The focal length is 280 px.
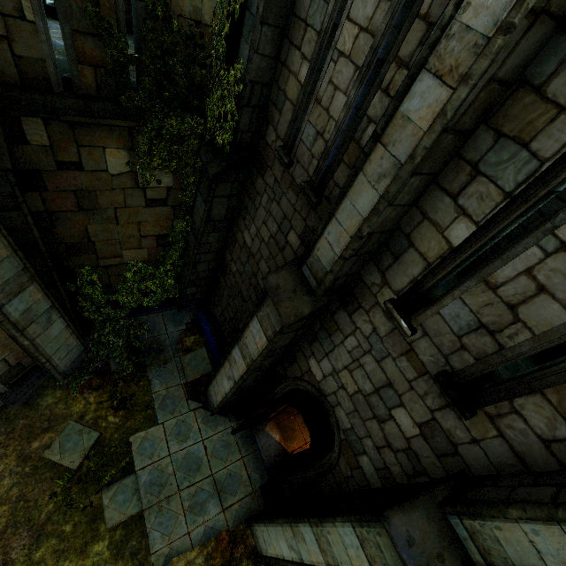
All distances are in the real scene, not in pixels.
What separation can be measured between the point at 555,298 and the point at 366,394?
8.55 feet

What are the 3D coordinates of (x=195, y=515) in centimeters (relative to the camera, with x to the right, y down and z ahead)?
(-201, 530, 646)

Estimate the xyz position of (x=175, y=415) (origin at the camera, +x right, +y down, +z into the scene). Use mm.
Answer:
(-2843, 3498, 7488)

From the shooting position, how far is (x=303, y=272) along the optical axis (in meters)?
4.19

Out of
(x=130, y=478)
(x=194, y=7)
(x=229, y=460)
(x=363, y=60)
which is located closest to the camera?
(x=363, y=60)

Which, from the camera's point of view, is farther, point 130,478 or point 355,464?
point 130,478

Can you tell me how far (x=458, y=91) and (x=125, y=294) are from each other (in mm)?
8396

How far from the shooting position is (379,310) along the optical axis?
12.1 ft

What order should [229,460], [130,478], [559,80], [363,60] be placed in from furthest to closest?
[229,460] → [130,478] → [363,60] → [559,80]

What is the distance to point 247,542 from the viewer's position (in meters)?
6.37

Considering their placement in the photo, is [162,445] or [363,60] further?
[162,445]

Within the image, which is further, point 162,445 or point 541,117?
point 162,445

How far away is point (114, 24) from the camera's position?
162 inches

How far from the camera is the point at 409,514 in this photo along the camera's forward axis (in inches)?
115

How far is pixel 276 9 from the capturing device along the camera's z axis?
3947mm

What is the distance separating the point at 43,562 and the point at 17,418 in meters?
3.00

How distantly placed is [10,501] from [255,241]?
7.43 m

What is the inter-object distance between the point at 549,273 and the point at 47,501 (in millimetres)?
9330

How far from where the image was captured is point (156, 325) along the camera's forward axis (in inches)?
343

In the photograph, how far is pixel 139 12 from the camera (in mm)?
4109

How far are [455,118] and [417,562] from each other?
4.07 meters

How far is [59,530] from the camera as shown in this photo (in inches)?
229

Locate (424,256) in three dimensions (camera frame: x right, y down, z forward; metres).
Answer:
(1.51, -0.29, 3.03)
